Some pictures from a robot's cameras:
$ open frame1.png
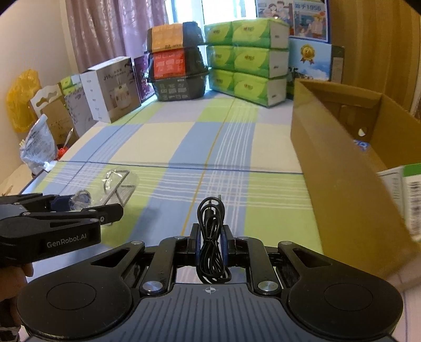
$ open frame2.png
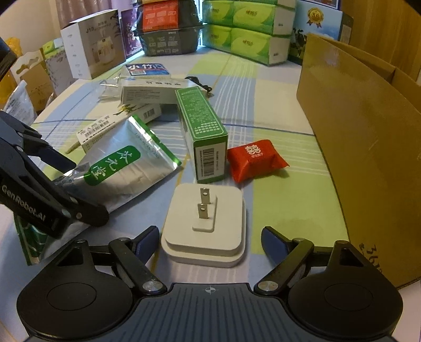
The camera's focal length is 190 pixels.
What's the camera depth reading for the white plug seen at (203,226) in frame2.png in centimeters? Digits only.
13.5

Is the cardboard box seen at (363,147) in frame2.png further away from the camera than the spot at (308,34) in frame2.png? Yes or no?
No.

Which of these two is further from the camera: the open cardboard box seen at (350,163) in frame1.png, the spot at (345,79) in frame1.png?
spot at (345,79) in frame1.png

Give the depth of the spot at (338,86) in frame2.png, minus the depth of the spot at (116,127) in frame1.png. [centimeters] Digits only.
-35.0

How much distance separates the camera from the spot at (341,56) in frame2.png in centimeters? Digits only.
14.0

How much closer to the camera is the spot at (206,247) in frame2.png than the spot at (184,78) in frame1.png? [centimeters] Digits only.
40.4

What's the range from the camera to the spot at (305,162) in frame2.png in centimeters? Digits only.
21.7

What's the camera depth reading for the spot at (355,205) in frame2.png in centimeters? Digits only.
14.6

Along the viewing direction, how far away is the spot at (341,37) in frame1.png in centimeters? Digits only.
41.9

